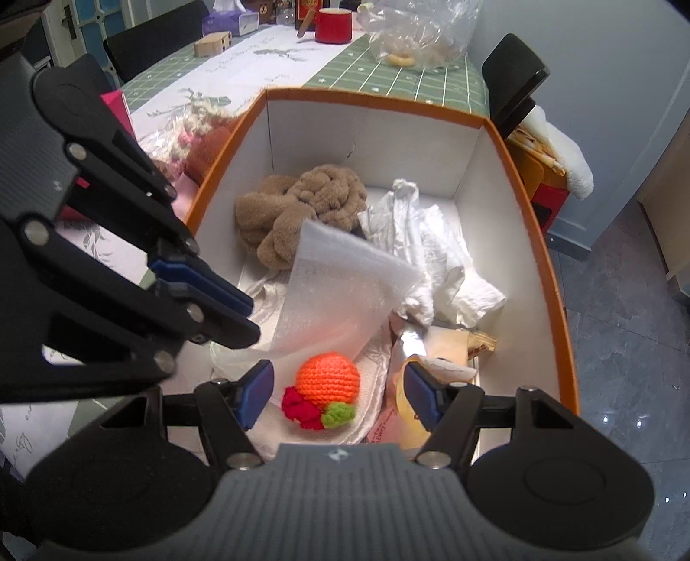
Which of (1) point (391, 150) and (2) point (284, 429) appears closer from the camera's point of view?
(2) point (284, 429)

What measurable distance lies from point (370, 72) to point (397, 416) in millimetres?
615

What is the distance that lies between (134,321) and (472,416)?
0.100m

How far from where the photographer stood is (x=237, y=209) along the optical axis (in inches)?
9.30

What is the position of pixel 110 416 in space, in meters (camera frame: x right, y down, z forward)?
(-0.062, 0.036, 0.064)

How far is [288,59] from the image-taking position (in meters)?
0.573

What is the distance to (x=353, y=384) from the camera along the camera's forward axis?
0.199 metres

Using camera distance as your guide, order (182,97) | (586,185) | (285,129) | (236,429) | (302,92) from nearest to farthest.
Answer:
(236,429) < (302,92) < (285,129) < (182,97) < (586,185)

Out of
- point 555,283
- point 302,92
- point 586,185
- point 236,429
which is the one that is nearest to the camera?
point 236,429

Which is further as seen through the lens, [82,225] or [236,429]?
[82,225]

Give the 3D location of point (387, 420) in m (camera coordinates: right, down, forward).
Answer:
(0.030, 0.097, 0.210)

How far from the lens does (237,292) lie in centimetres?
14.2

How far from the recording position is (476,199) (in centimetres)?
29.3

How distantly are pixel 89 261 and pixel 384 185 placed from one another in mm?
318

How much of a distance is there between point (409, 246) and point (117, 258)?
0.954 feet

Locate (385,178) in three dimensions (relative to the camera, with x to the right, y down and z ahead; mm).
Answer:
(44, -111, 340)

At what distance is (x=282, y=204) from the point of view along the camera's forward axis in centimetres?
24.1

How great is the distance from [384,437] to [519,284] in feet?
0.464

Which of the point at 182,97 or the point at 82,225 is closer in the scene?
the point at 82,225

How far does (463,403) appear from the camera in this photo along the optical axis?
0.083 m

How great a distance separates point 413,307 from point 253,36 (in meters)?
0.907

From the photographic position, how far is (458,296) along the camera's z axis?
0.215 metres

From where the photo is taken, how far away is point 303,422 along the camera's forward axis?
191 mm
